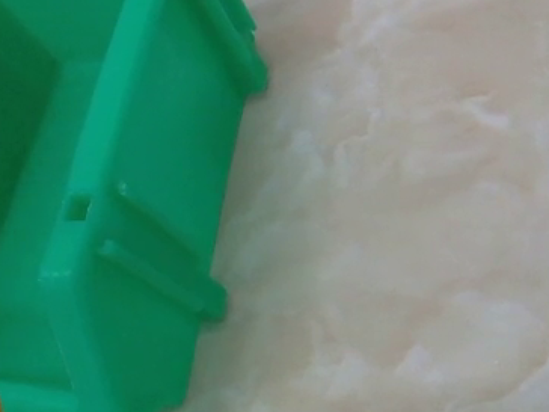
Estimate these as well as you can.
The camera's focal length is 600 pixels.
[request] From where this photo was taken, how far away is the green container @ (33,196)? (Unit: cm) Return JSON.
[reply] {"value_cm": 24.8}
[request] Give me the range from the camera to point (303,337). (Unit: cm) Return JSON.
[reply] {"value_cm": 18.4}
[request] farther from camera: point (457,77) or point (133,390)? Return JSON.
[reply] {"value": "point (457,77)"}
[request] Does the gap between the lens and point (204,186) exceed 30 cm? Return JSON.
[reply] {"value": false}
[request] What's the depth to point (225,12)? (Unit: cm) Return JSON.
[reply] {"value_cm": 19.9}
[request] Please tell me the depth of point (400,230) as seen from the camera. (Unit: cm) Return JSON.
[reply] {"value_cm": 18.8}
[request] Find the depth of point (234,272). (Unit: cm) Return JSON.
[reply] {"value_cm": 20.3}
